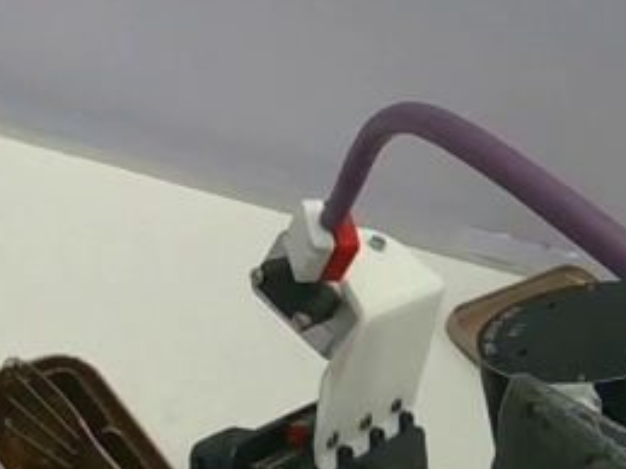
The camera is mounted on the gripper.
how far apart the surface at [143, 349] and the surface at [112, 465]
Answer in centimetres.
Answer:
13.6 cm
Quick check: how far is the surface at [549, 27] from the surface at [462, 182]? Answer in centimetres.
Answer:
13.7 cm
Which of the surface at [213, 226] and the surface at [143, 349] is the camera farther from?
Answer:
The surface at [213, 226]
